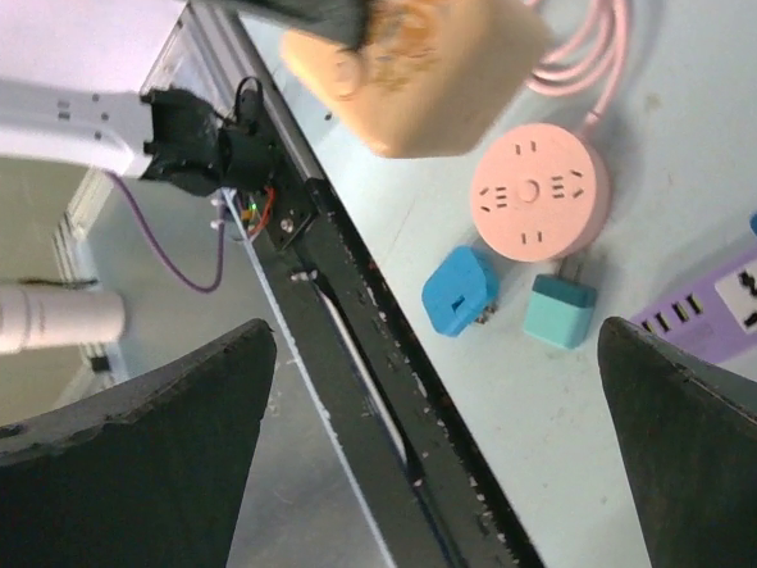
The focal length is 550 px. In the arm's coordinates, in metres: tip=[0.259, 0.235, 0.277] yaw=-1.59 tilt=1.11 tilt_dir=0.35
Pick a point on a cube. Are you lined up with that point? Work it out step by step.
Cube: pixel (420, 49)
Spot straight below the gripper: (676, 321)
Error right in the image ≈ 0.004 m
Error up in the image ≈ 0.074 m
Image right, in the arm's axes = (cos(yaw), sin(yaw)) = (cos(-1.59), sin(-1.59)) = (-0.019, -1.000)
Image up, in the arm's axes = (-sin(yaw), cos(yaw)) = (1.000, -0.019)
Move = error right × image right + error up × image up = 0.004 × (-0.019, -1.000) + 0.074 × (1.000, -0.019) = (0.074, -0.005) m
Goal = tip + move = (0.259, 0.235) + (0.074, -0.005) = (0.333, 0.230) m
Distance to move = √(0.074² + (-0.005)²) = 0.074 m
Lined up (within 0.02 m)? 0.074 ≥ 0.02, so no
